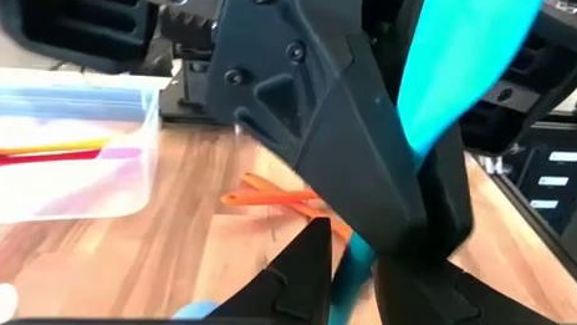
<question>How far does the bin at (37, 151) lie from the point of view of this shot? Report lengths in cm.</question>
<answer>approximately 39 cm</answer>
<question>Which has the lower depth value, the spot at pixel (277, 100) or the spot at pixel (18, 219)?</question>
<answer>the spot at pixel (277, 100)</answer>
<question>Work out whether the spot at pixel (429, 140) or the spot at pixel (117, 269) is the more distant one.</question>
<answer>the spot at pixel (117, 269)</answer>
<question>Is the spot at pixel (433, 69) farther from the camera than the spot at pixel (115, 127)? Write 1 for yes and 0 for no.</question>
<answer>0</answer>
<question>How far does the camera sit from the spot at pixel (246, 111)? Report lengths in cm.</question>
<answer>approximately 12 cm</answer>
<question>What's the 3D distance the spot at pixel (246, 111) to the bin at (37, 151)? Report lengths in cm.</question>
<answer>approximately 34 cm</answer>
